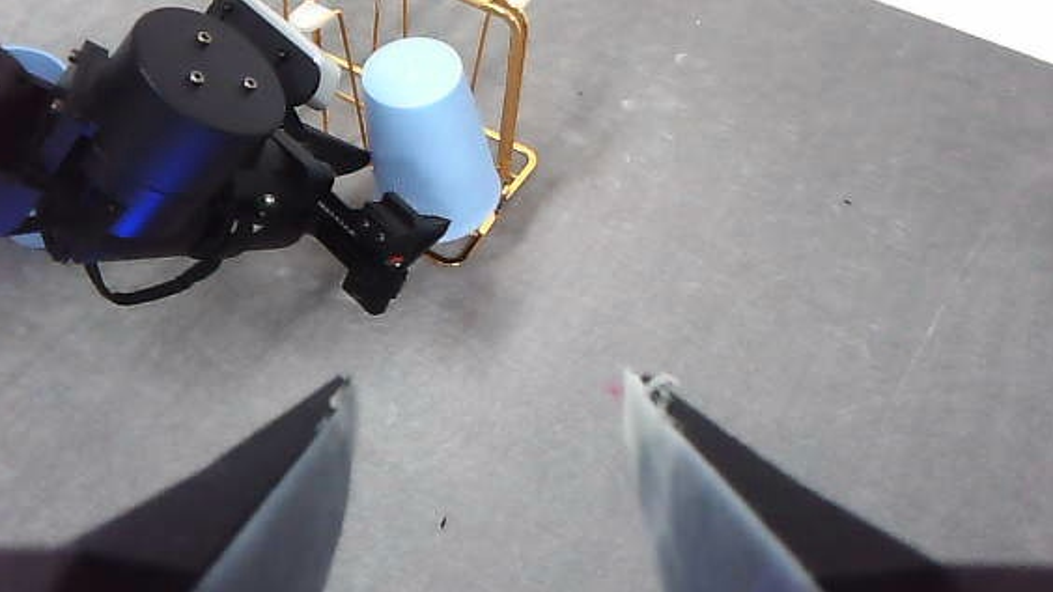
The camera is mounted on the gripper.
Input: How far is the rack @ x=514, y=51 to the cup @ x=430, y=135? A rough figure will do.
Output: 7 cm.
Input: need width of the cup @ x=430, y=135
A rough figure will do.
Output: 7 cm.
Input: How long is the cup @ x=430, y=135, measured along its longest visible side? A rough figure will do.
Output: 13 cm.
